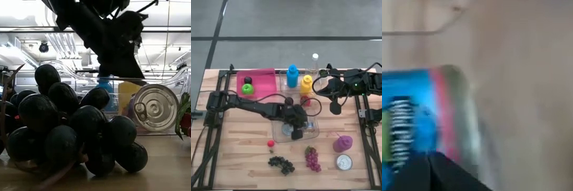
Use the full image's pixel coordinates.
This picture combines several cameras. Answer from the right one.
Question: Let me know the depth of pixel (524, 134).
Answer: 0.229 m

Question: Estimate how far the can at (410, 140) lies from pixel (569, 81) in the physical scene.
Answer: 0.168 m

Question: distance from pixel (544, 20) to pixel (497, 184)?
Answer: 0.132 m

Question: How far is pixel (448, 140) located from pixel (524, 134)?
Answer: 0.117 m

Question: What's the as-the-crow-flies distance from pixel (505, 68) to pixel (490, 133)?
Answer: 0.051 m

